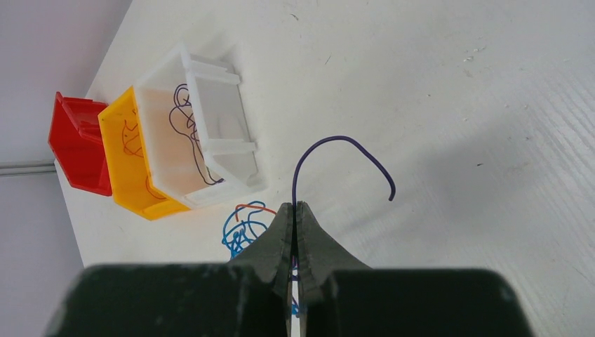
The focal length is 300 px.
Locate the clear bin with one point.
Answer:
(231, 106)

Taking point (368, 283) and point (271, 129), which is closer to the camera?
point (368, 283)

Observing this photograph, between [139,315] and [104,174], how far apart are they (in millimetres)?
636

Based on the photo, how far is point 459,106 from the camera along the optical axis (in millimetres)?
250

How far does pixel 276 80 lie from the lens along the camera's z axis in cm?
36.0

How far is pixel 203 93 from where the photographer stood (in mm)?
335

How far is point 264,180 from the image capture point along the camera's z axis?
0.383 m

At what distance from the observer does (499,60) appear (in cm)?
23.2

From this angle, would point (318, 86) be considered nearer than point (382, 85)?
No

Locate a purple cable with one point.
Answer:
(339,137)

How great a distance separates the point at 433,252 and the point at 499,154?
0.099 metres

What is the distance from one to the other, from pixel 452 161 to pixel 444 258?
0.085 m

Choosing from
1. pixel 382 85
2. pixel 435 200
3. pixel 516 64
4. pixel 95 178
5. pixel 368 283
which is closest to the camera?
pixel 368 283

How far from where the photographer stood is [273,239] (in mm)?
96

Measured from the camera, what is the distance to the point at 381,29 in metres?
0.284

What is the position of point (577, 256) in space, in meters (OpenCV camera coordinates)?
(0.198, 0.061, 0.214)

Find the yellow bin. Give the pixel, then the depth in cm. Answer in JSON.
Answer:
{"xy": [130, 190], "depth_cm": 47.2}

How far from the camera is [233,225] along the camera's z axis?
42.3 centimetres

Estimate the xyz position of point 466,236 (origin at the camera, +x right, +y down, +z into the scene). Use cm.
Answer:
(14.2, 5.5, 25.4)

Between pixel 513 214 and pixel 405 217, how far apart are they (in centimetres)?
8.4
